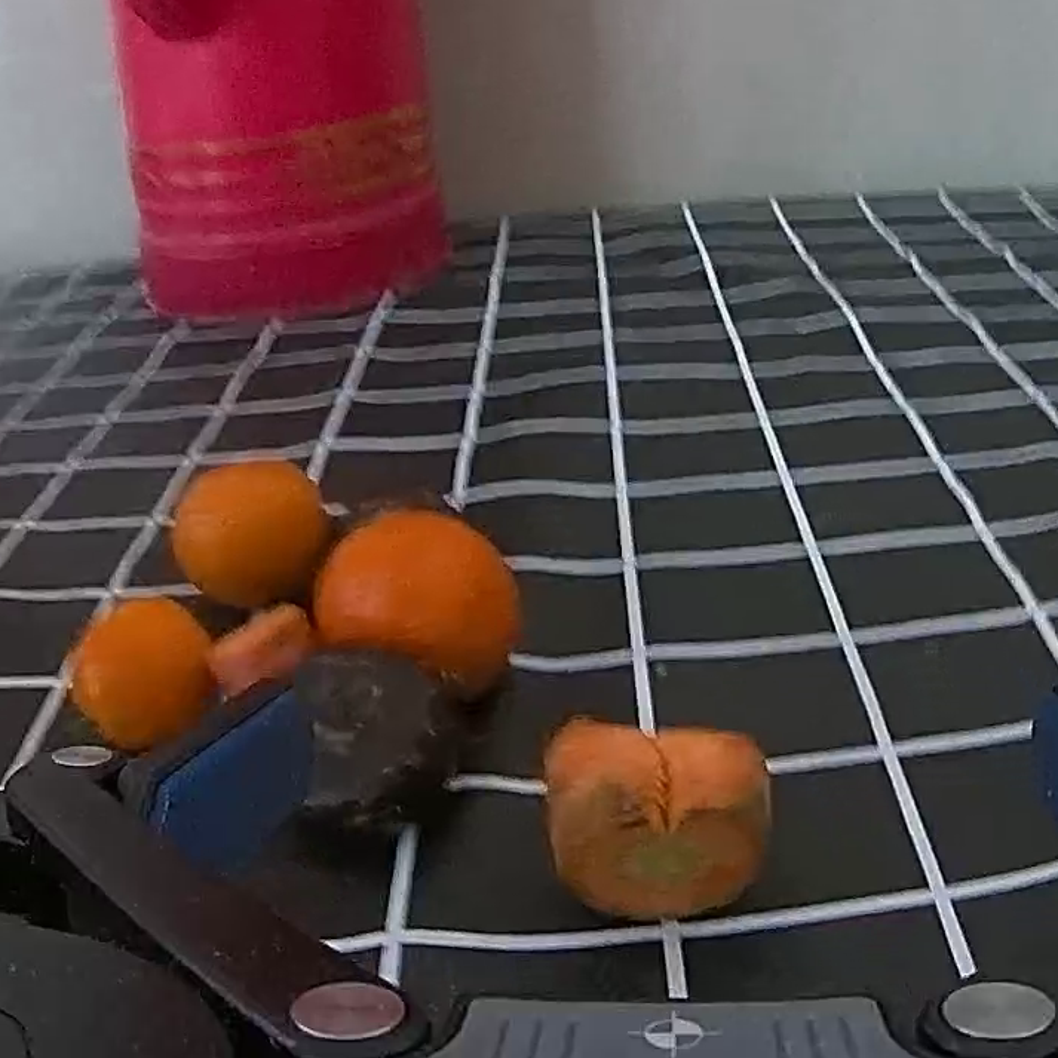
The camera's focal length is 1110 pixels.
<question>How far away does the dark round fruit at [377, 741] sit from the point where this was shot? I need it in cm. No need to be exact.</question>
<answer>18</answer>
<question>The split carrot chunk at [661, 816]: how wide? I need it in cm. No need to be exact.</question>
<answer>3</answer>
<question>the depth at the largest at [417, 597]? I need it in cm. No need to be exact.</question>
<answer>20</answer>
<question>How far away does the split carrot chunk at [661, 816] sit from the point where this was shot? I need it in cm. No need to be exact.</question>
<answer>16</answer>
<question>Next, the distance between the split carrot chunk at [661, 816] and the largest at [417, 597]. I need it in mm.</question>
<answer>71</answer>
